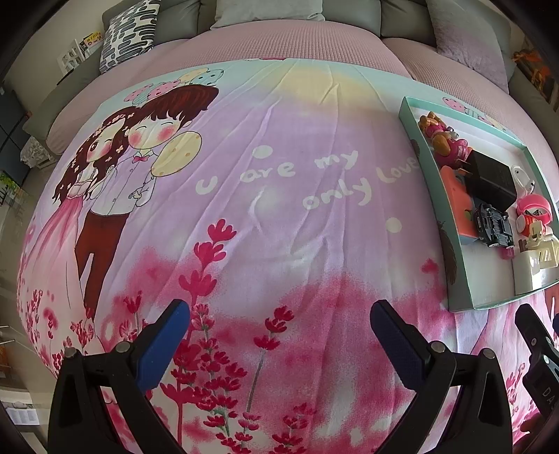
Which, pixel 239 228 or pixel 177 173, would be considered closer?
pixel 239 228

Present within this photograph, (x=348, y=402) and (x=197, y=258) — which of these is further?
(x=197, y=258)

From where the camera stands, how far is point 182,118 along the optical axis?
0.22 m

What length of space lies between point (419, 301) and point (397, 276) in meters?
0.03

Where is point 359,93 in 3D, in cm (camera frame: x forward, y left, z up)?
(21.8, -10.5, 19.3)

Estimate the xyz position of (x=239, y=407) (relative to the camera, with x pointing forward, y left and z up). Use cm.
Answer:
(10.9, 2.6, -11.0)

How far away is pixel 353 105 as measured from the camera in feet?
0.68

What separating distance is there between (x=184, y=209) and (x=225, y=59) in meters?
0.39

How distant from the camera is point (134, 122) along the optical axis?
0.23 m

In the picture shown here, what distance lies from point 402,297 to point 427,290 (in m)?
0.02

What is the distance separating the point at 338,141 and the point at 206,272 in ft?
0.55

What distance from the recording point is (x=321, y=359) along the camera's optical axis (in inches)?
4.78

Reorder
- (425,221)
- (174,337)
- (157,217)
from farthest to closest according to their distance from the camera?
(157,217)
(425,221)
(174,337)

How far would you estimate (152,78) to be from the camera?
0.31m

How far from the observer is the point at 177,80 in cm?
27.3

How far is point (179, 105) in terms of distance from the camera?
0.23m

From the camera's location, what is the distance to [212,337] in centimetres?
13.1

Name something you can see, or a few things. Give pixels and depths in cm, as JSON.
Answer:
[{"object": "pink cartoon-print cloth", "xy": [280, 195], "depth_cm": 17.1}]
